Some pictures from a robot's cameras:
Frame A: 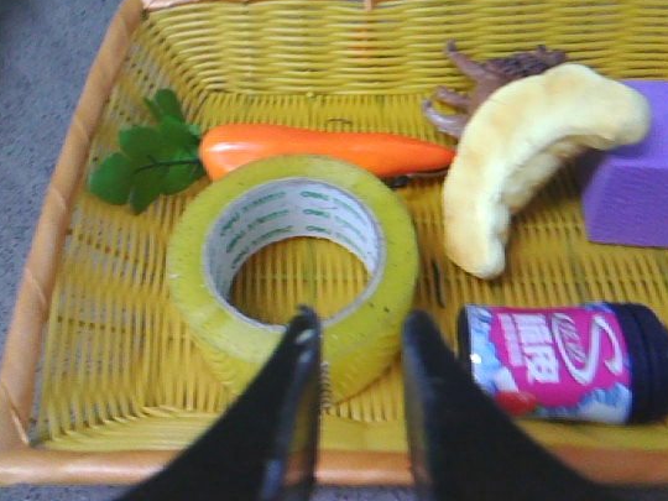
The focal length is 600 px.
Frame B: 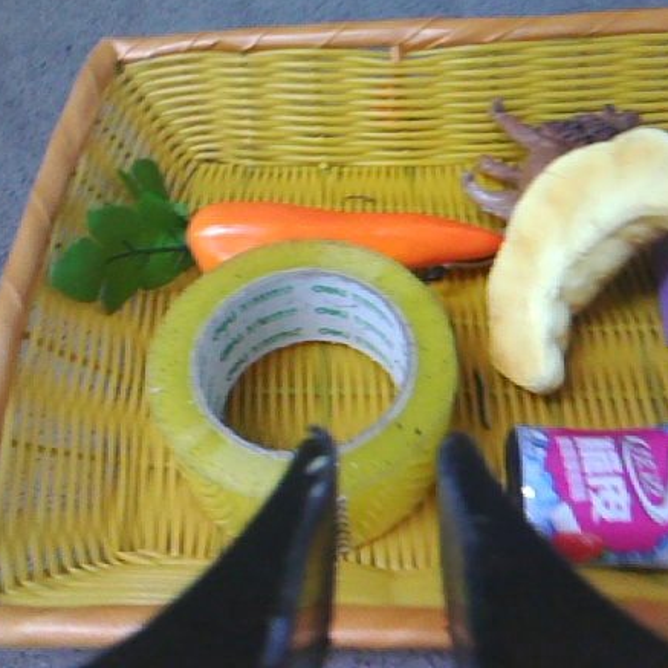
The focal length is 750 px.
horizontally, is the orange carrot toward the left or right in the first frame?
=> left
